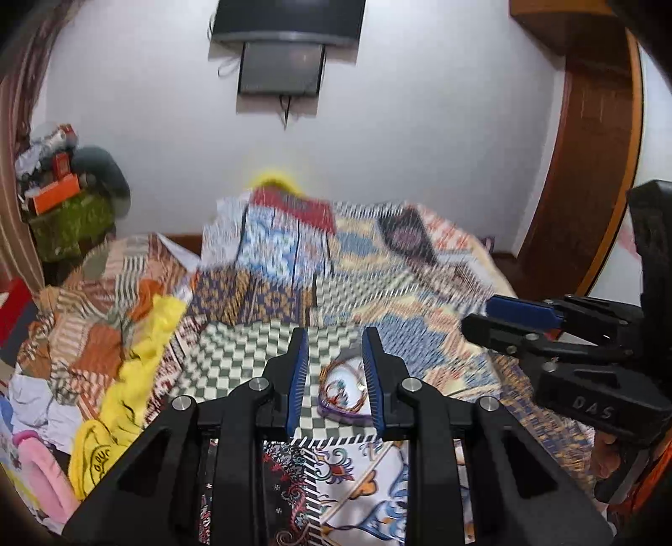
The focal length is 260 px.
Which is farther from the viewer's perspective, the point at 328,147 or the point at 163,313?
the point at 328,147

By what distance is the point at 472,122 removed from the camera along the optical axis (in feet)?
4.226

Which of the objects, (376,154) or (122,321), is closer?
(122,321)

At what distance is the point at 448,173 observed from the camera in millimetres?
1478

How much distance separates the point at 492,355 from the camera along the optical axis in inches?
12.46

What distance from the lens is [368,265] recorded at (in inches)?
23.98

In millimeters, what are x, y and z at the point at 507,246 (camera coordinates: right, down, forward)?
(1556, -221, 1972)

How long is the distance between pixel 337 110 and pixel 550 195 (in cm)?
177.5

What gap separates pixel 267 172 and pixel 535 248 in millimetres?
2112

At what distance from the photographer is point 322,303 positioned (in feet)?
1.552

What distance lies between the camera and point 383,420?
64 millimetres

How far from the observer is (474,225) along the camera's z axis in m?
1.765

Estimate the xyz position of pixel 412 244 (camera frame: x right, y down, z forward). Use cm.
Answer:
(22.1, -7.5, 72.6)

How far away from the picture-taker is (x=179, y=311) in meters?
0.424

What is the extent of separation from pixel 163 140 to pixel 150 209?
424mm

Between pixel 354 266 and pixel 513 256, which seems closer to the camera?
pixel 354 266

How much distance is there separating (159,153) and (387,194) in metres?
1.364
